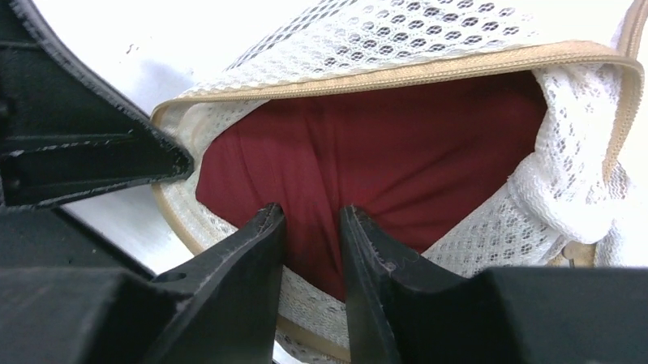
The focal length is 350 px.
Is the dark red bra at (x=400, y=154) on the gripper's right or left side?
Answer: right
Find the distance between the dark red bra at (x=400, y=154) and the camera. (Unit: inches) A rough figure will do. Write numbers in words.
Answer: six inches
